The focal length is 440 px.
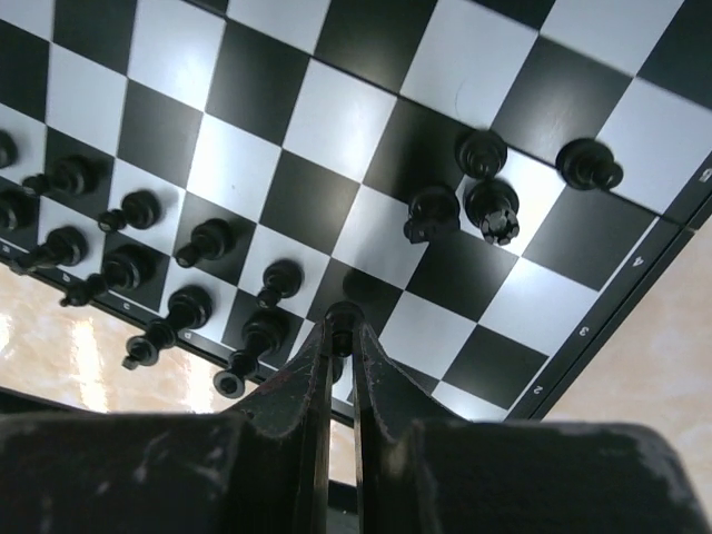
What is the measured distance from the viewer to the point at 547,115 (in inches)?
5.40

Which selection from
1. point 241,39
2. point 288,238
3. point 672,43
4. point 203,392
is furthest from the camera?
point 203,392

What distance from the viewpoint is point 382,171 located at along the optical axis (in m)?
0.154

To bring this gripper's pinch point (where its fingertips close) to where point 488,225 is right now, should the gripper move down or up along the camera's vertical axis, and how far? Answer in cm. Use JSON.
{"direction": "up", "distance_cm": 3.4}

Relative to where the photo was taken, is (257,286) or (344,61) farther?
(257,286)

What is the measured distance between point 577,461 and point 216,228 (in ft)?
0.523

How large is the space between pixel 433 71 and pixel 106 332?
21.0cm

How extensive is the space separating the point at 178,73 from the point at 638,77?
0.150 m

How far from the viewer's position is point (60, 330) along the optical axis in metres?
0.241

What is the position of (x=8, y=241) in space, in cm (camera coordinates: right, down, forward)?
(-16.3, -1.3, 20.2)

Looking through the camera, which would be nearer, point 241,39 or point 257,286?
point 241,39

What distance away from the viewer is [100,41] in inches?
6.10

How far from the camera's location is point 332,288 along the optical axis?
0.177 m

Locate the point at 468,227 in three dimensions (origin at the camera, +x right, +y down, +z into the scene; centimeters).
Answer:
(4.0, -1.5, 15.6)

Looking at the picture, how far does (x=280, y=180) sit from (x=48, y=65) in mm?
98

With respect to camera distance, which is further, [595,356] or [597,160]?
[595,356]

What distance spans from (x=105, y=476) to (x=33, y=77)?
0.193m

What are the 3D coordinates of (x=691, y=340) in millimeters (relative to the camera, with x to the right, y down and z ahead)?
(135, 28, 174)

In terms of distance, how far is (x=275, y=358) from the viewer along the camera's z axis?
0.194m

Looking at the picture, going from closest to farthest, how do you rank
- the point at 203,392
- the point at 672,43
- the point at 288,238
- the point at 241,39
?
the point at 672,43 → the point at 241,39 → the point at 288,238 → the point at 203,392

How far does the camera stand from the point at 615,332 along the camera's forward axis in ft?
0.586

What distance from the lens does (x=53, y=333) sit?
24.2cm

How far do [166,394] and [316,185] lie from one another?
161 mm

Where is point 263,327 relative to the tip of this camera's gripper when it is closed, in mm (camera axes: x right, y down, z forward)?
(-35, 4, 32)

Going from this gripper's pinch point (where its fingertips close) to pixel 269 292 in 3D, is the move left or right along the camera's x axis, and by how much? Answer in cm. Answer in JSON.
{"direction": "left", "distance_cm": 2.8}

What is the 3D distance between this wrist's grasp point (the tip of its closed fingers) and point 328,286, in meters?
0.032

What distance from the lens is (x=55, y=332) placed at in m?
0.242
